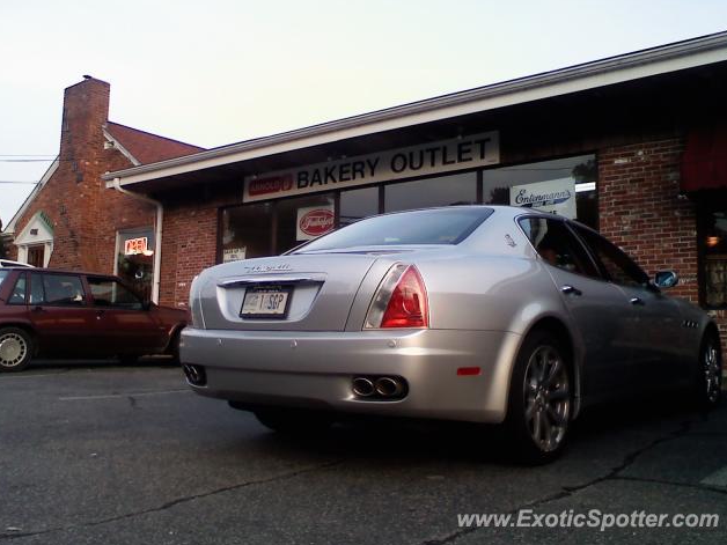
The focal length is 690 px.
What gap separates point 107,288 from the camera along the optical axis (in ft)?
33.4

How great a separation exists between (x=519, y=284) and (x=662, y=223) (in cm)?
603

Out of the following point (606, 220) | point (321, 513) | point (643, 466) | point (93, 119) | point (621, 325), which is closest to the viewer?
point (321, 513)

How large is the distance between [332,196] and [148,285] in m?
5.83

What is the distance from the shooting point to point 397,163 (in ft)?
37.4

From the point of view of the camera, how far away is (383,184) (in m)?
11.7

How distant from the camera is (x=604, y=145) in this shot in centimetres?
930

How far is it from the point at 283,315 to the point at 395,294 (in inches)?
25.0

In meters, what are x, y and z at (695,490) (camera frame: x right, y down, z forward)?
(1.51, 0.99, 3.13)

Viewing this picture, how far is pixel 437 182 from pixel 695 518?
8704 millimetres

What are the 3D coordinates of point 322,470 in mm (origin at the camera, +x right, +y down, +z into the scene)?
(-208, 1005, 3496)

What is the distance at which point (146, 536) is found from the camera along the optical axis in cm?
249

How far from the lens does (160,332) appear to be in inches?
409

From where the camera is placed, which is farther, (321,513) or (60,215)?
(60,215)

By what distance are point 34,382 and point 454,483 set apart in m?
5.87

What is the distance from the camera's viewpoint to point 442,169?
35.6 ft

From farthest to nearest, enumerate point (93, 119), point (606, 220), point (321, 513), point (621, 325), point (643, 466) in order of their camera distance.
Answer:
1. point (93, 119)
2. point (606, 220)
3. point (621, 325)
4. point (643, 466)
5. point (321, 513)

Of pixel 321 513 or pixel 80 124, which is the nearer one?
pixel 321 513

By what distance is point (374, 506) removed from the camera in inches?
113

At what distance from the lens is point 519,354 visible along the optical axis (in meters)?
3.41

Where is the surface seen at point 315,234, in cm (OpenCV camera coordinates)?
(-88, -70, 1267)

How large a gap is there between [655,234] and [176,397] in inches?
243

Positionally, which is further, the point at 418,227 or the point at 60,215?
the point at 60,215
